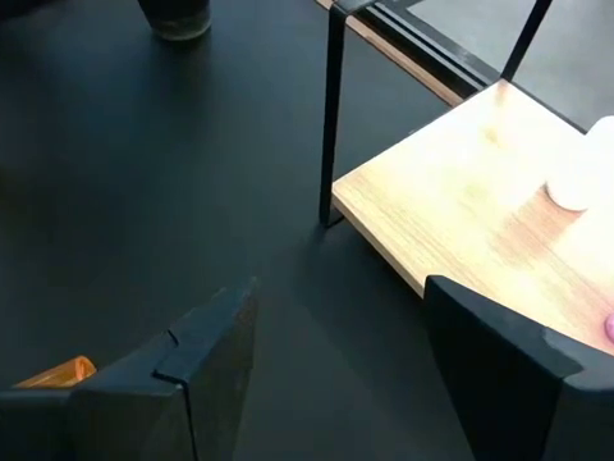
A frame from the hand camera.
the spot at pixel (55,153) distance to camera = 14.6 inches
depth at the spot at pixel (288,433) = 10.1 inches
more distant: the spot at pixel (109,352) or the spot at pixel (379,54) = The spot at pixel (379,54)
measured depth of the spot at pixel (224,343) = 3.1 inches
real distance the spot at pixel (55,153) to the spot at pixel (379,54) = 13.2 inches
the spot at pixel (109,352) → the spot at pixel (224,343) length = 9.6 inches
